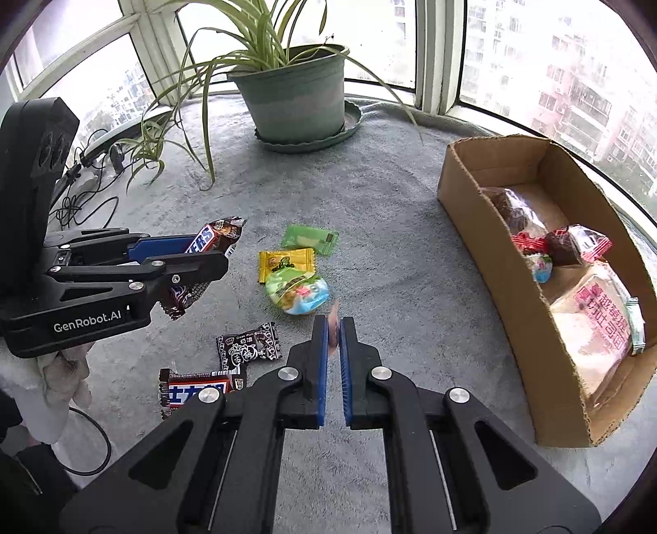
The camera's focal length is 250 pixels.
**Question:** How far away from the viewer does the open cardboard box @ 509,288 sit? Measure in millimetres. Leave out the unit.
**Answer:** 139

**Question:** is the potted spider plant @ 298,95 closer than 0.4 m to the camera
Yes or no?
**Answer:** Yes.

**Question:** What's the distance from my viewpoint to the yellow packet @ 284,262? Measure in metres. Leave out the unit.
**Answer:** 0.201

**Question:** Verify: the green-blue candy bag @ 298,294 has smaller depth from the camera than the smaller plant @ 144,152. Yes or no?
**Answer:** Yes.

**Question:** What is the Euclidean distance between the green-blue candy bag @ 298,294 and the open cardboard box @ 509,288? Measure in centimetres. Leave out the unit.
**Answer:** 14.7

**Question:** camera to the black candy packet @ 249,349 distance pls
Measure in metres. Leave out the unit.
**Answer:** 0.166

